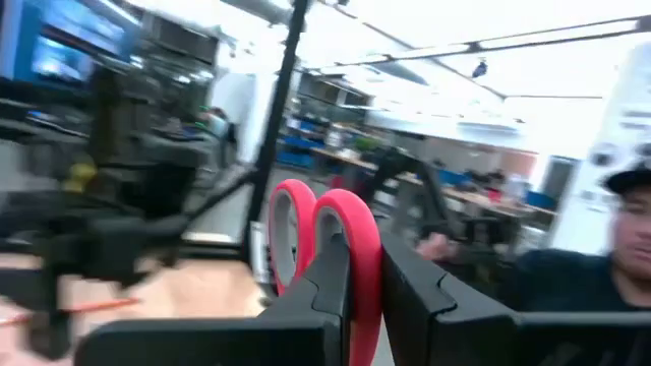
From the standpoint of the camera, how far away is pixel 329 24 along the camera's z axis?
4834mm

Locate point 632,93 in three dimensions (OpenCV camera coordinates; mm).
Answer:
(1939, -597, 2081)

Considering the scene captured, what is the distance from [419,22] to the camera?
4134mm

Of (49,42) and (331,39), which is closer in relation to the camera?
(49,42)

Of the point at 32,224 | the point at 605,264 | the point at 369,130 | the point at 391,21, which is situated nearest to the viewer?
the point at 32,224

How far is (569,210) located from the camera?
2.328m

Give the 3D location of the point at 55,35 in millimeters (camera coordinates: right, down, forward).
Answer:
(-946, -526, 1133)

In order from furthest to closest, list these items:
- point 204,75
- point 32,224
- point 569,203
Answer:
1. point 204,75
2. point 569,203
3. point 32,224

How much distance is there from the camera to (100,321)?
48.6 cm

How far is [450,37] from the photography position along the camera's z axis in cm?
410.9

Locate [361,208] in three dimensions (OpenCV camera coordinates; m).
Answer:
(0.010, 0.007, 0.102)

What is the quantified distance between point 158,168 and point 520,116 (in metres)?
5.483

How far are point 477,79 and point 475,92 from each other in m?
0.208

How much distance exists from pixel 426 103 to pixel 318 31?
6.656ft

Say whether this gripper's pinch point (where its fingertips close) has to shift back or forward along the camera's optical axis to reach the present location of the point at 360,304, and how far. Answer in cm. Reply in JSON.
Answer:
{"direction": "back", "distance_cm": 2.1}

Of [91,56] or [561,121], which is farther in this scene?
[561,121]

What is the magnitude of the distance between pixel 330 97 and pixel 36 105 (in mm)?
4662

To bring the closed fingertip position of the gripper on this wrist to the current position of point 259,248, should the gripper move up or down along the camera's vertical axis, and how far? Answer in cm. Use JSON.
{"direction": "down", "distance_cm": 12.9}

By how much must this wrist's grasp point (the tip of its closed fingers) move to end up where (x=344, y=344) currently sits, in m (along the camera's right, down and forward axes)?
(-0.007, 0.012, -0.045)

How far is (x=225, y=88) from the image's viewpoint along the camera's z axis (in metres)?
4.918

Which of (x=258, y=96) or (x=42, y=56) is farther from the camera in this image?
(x=258, y=96)

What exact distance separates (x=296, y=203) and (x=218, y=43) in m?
5.391

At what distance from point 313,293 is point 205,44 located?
5.487m

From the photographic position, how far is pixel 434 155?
529.0 centimetres

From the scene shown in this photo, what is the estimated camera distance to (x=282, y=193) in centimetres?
14.8

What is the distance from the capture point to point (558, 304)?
67.9 cm

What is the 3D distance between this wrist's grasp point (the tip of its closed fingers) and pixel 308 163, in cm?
574.1
